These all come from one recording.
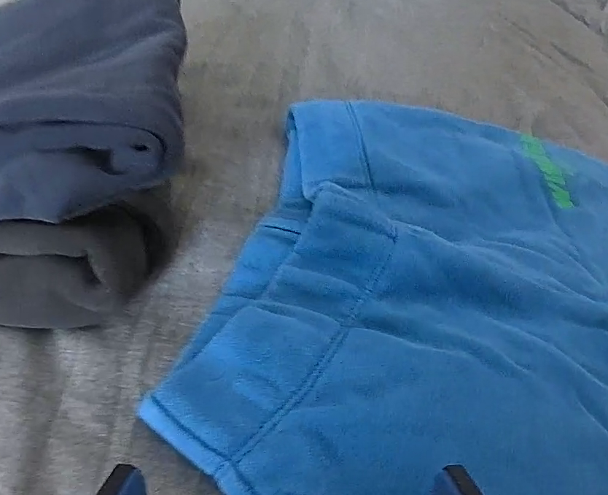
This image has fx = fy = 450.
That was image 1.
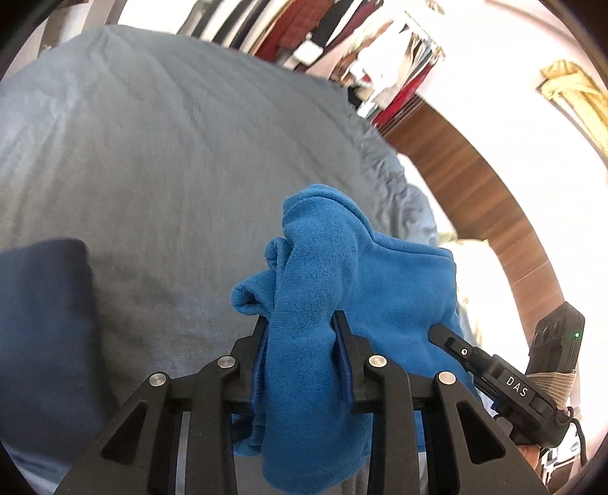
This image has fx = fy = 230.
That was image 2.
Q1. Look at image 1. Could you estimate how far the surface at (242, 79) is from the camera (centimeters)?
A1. 33.0 centimeters

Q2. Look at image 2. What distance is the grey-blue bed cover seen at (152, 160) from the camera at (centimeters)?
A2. 26.5 centimeters

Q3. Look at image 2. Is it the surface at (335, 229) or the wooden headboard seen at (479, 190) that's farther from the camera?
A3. the wooden headboard seen at (479, 190)

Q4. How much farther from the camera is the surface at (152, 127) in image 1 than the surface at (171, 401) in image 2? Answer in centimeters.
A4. 9.9 centimeters

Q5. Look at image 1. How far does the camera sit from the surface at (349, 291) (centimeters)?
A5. 18.9 centimeters

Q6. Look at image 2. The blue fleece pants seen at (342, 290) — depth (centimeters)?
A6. 11.4 centimeters

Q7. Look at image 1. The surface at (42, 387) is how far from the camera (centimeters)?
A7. 15.0 centimeters

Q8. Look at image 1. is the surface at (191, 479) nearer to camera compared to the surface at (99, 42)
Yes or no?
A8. yes

